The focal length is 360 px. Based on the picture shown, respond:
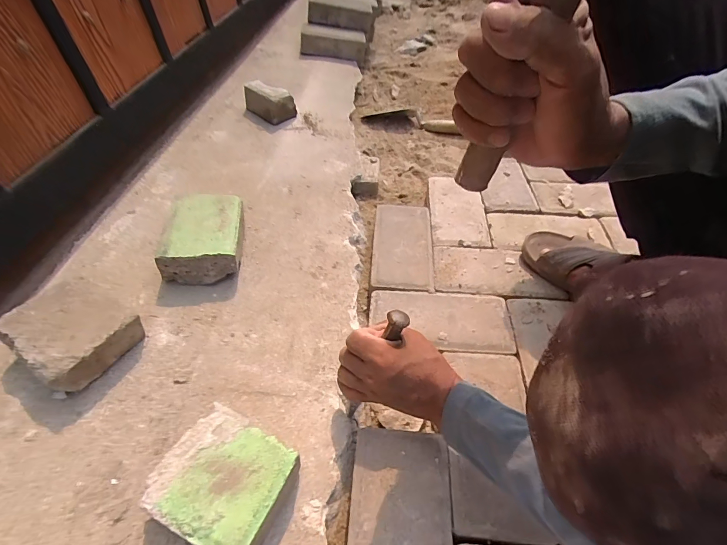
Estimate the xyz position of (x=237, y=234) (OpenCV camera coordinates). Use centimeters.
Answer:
(-19.2, -5.8, 54.7)

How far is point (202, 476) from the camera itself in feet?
1.09

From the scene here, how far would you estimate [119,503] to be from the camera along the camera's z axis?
364 mm

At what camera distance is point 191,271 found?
20.38 inches

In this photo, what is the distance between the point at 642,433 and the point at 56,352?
502 mm

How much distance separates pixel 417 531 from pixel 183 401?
0.30 meters

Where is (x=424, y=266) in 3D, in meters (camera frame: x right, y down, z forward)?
(0.103, -0.011, 0.614)

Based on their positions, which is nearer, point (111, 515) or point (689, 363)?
point (689, 363)

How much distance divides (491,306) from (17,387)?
0.62m

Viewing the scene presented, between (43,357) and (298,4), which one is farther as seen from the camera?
(298,4)

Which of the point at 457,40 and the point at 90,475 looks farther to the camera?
the point at 457,40

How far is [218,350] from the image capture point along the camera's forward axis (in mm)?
484

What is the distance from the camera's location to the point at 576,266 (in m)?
0.54

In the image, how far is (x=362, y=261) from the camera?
0.68m

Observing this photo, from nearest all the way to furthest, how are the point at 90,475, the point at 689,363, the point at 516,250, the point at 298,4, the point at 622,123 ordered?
the point at 689,363, the point at 622,123, the point at 90,475, the point at 516,250, the point at 298,4

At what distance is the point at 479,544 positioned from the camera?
1.192 feet

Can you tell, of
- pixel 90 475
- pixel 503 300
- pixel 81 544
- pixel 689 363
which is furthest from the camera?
pixel 503 300

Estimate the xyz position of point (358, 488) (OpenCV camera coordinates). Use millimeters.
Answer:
(-5, 233, 387)

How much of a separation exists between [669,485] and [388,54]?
1.81m

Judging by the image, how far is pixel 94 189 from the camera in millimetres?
625

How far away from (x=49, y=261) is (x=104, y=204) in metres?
0.13

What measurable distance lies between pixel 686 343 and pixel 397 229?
57.1cm

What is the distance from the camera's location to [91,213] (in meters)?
0.60
